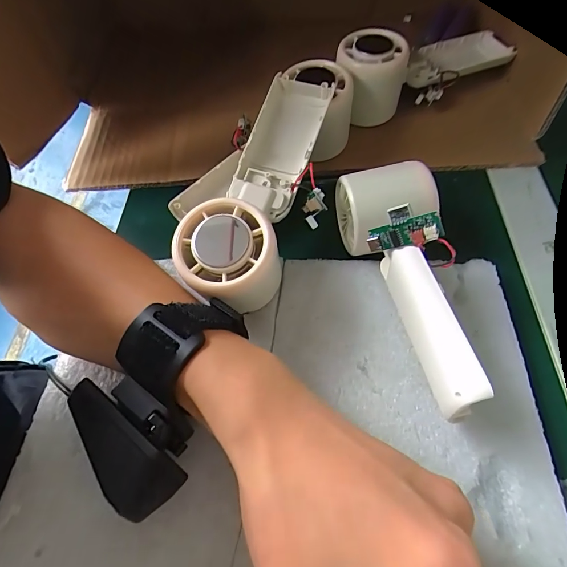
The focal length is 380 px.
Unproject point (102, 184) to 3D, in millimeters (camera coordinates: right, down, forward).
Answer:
(-152, -83, 315)

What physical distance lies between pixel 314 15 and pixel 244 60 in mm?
137

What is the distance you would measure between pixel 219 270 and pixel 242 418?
0.080 meters

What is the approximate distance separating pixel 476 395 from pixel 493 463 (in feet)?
0.189

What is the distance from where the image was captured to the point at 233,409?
0.146 meters

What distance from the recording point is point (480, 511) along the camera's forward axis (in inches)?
7.16

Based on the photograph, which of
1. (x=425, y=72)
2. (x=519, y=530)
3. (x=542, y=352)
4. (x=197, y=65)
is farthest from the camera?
(x=197, y=65)

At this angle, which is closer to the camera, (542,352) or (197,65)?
(542,352)

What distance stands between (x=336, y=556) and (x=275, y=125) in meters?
0.247

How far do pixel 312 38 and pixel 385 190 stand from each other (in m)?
0.366

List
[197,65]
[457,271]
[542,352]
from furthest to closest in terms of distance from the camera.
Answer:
1. [197,65]
2. [457,271]
3. [542,352]

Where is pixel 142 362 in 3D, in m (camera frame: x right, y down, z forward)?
(-0.063, 0.035, 0.167)

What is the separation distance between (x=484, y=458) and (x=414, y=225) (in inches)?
4.94

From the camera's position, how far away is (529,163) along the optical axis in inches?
12.00

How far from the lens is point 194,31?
46.0 cm

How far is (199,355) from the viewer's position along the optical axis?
161 mm

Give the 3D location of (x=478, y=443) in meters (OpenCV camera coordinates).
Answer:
(0.101, 0.083, 0.195)

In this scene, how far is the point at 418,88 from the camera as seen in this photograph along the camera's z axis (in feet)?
1.075

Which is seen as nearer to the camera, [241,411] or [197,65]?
[241,411]

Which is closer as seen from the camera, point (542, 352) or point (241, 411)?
point (241, 411)

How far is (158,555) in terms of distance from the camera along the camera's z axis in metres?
0.179

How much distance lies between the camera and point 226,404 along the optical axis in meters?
0.148

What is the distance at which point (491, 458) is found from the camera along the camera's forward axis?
19.2cm
